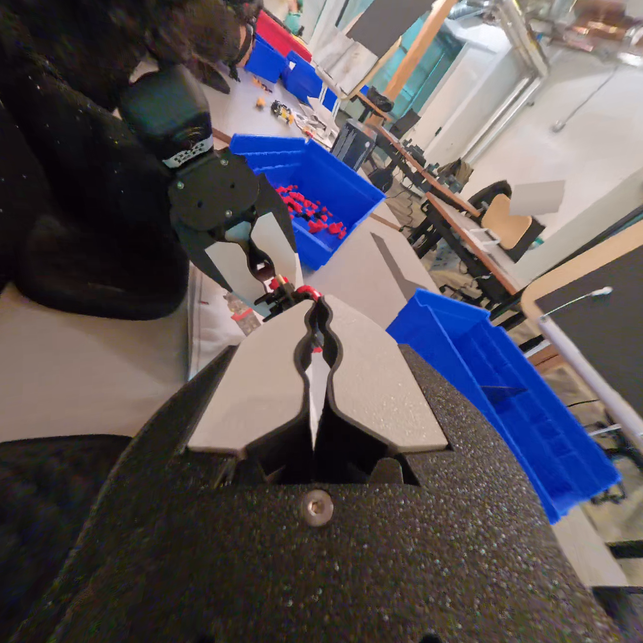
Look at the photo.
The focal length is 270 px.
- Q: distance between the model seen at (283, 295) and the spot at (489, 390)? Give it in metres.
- Around 0.36 m.
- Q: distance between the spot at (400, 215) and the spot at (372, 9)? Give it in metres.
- Around 3.28 m.
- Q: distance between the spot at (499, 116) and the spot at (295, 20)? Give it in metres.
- Around 3.69 m.
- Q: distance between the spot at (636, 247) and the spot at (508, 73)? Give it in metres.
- Around 6.27 m.
